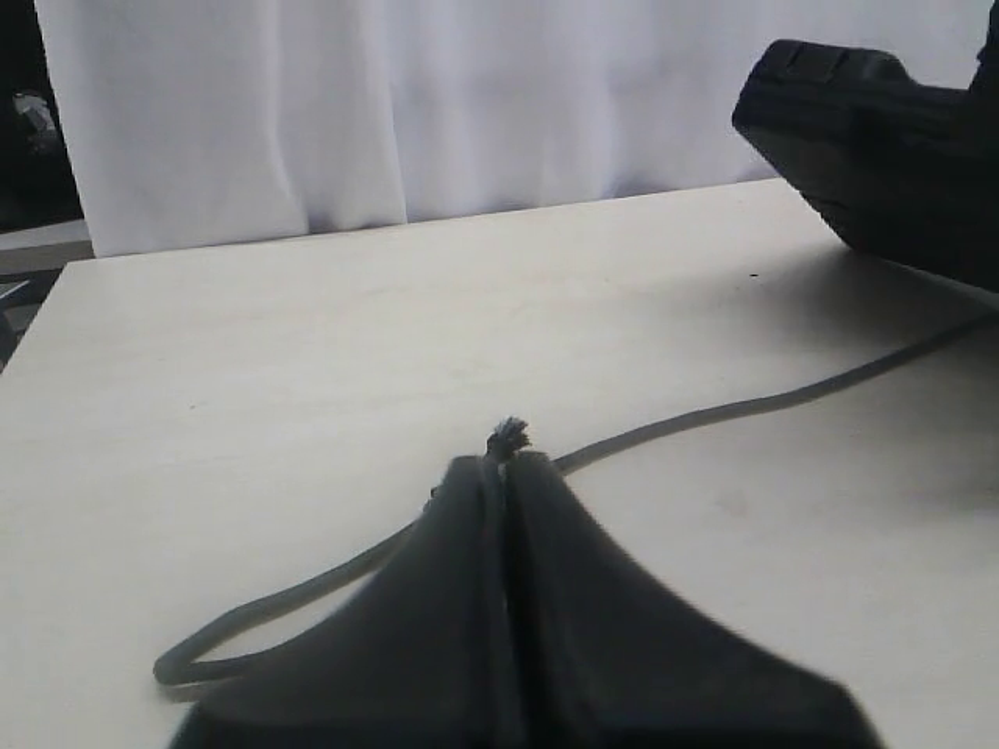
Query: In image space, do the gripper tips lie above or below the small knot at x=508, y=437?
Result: below
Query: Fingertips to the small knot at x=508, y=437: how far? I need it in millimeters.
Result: 289
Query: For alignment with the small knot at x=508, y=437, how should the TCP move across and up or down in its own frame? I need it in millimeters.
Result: 4 to the right, 120 down
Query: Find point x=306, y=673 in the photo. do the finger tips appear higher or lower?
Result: higher
